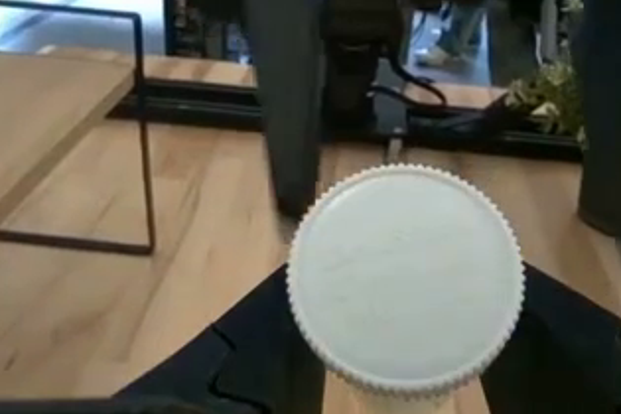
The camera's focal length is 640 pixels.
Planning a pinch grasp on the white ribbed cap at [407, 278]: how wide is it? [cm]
I'd put it at 2.7 cm.
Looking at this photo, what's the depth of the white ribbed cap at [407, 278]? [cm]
About 7.1 cm from the camera.
